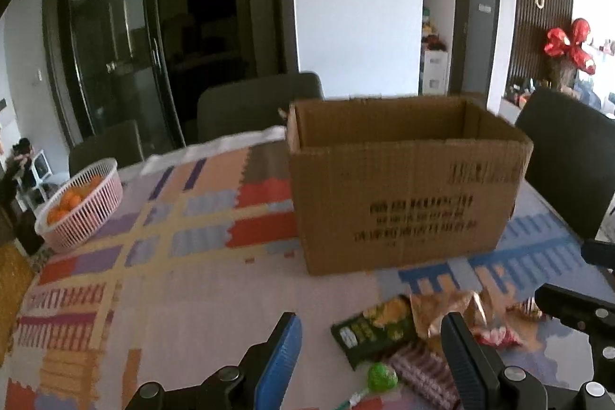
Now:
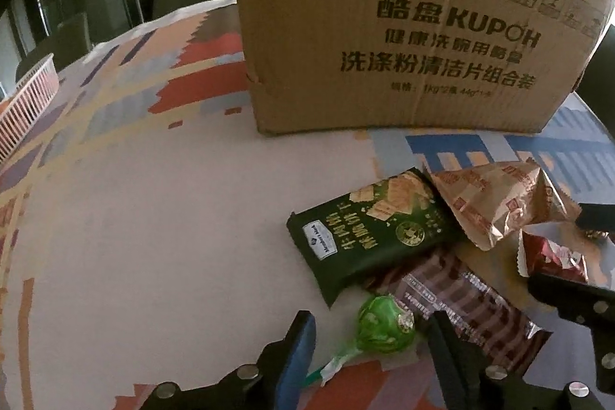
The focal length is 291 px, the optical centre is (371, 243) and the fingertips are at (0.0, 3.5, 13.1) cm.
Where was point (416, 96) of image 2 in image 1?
[400, 248]
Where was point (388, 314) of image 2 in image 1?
[382, 371]
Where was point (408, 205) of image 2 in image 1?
[395, 317]
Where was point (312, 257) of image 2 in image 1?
[345, 347]
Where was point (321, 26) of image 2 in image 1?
[341, 221]
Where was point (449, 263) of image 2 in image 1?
[418, 346]
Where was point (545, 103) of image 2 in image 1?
[492, 230]
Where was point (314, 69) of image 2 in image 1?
[340, 242]
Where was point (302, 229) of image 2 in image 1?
[339, 332]
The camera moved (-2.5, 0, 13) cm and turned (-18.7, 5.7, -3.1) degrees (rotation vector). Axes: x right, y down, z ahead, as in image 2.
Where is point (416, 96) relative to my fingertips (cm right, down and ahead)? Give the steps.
In image 1: (400, 248)
Lens distortion: too large to triangulate
Depth by eye ≈ 16.6 cm
Right of the camera ≈ 2.9 cm
Down from the camera ≈ -9.4 cm
From the fingertips = (right, down, depth) - fingertips = (2.9, -9.4, 16.6) - (0.0, 3.5, 13.1) = (2.9, -12.9, 3.5) cm
Would the fingertips close on that exact spot? no
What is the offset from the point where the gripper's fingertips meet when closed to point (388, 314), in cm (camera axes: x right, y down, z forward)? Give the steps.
In image 1: (382, 371)
Lens distortion: too large to triangulate
Depth by eye ≈ 11.2 cm
Right of the camera = (x - centre x) × depth / focal length = (388 - 371) × 11.2 / 291 = 0.7 cm
Down from the camera = (y - centre y) × depth / focal length = (314 - 243) × 11.2 / 291 = 2.7 cm
From the fingertips = (right, down, depth) - fingertips = (0.7, 2.7, 11.2) - (0.0, 3.5, 13.1) = (0.7, -0.8, -1.9) cm
Would the fingertips close on that exact spot? maybe
